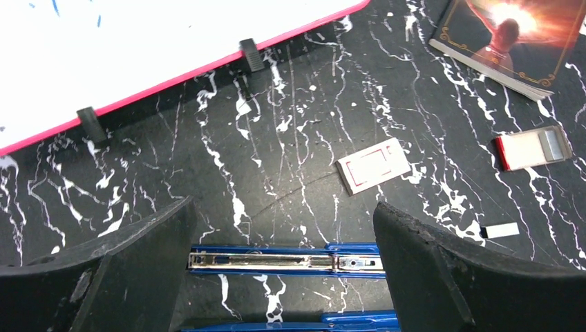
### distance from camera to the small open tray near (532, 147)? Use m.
0.332

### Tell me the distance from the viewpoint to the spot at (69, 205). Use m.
0.291

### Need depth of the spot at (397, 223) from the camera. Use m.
0.116

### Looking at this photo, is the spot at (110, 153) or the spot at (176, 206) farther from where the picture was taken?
spot at (110, 153)

